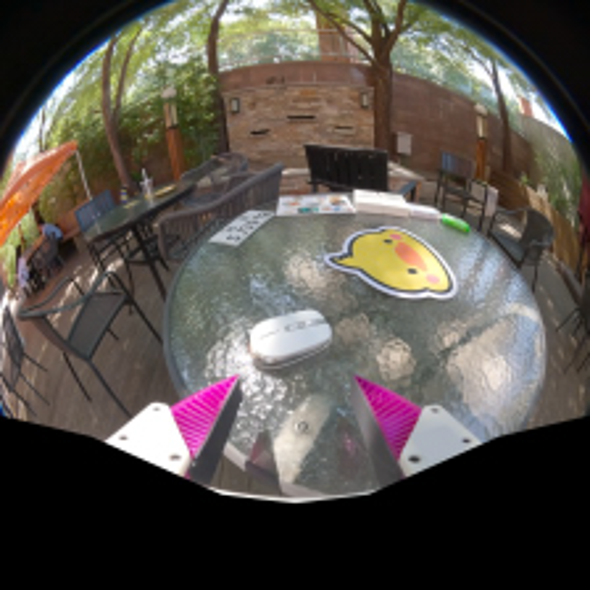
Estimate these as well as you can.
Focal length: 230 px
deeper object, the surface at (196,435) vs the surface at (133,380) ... The surface at (133,380).
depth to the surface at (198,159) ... 297.6 cm.
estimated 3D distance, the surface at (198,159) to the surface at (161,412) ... 392.6 cm.
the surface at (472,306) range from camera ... 29.4 cm.
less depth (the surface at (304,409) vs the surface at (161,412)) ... The surface at (161,412).
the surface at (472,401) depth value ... 18.3 cm.
